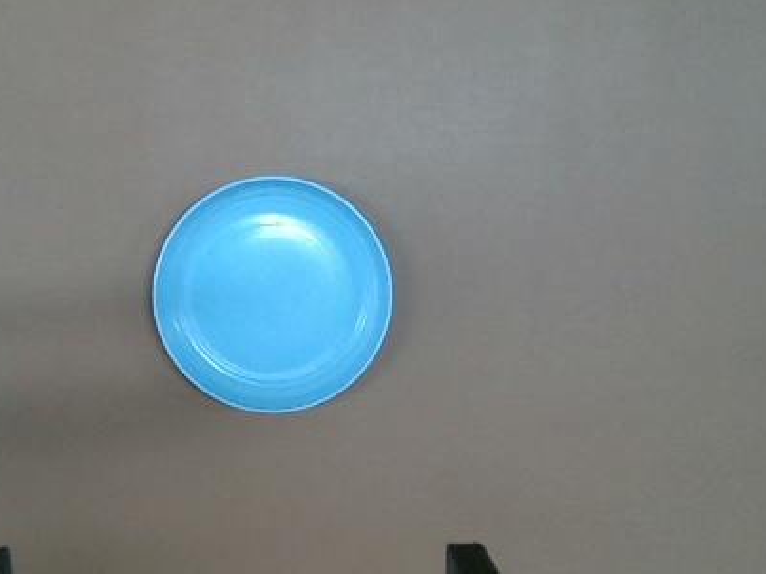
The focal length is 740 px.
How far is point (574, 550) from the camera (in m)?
0.657
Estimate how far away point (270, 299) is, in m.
0.625
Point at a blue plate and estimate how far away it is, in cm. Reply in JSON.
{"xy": [274, 293], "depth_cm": 62.4}
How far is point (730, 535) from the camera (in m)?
0.655
